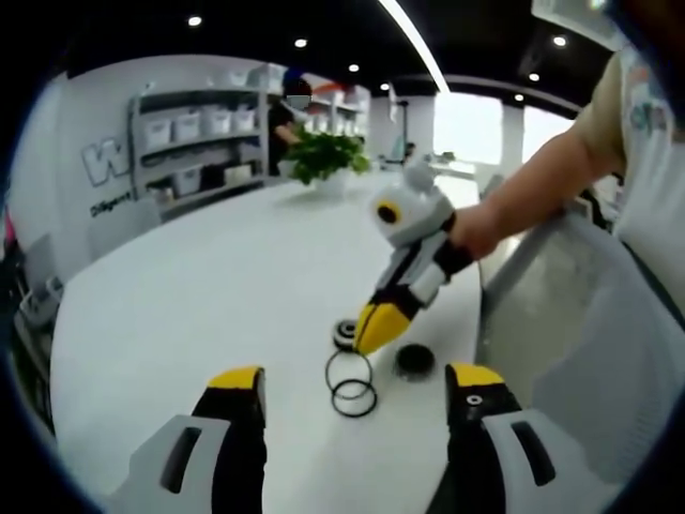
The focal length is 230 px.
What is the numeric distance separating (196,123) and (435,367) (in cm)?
244.9

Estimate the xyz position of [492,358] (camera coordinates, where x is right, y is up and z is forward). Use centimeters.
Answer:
(19.2, -12.9, 24.6)

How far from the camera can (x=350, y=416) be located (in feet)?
0.585

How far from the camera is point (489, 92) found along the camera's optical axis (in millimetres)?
3169

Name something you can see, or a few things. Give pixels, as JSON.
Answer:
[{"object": "thin black rubber ring", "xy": [352, 369]}]

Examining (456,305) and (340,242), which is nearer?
(456,305)

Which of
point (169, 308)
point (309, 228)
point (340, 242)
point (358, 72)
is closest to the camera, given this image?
point (169, 308)

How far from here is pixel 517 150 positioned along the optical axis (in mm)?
3445

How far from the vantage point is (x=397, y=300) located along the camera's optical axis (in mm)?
186

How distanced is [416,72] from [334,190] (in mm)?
4824

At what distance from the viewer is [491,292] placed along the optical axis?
33.4 cm

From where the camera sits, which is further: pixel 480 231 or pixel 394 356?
pixel 394 356

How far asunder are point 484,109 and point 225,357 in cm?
554.2

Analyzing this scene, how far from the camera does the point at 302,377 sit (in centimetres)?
21.9

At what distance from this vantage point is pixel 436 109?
390.6cm

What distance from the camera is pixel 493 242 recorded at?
0.756 feet

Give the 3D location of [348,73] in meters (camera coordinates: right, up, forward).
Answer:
(-0.055, 3.835, 3.427)

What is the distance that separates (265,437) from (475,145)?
209.34 inches
